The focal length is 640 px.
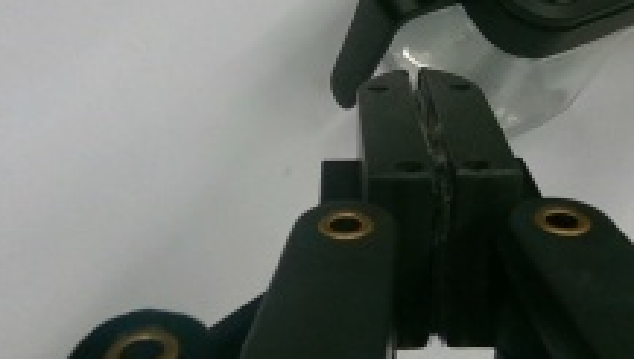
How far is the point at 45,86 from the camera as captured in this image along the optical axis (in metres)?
0.24

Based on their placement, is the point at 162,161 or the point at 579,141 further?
the point at 579,141

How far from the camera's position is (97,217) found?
222 millimetres

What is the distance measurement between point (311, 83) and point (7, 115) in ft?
0.37

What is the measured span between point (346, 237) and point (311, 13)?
0.21m

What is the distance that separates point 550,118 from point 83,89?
0.19 metres

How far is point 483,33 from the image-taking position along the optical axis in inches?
7.54

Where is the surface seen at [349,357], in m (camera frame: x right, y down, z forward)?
(0.003, 0.016, 0.058)

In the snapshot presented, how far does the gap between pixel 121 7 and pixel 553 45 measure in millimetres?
173

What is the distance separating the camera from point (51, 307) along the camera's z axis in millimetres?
208

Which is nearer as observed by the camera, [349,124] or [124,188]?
[124,188]

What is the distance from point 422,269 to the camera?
0.289 ft

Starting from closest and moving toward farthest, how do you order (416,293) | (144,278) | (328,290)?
(328,290), (416,293), (144,278)

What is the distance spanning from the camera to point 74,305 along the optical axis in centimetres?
20.9

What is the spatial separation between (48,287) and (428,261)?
159mm

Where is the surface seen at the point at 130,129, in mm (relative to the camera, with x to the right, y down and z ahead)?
(-68, -19, 239)

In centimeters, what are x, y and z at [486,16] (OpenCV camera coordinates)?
(5.2, -5.0, 18.7)

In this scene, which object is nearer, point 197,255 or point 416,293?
point 416,293

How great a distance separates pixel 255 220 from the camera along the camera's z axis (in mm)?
230

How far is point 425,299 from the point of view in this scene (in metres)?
0.09

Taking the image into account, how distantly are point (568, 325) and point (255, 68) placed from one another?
0.21m

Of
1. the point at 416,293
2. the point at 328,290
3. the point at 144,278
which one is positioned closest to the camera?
the point at 328,290

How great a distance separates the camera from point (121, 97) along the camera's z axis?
0.800 ft
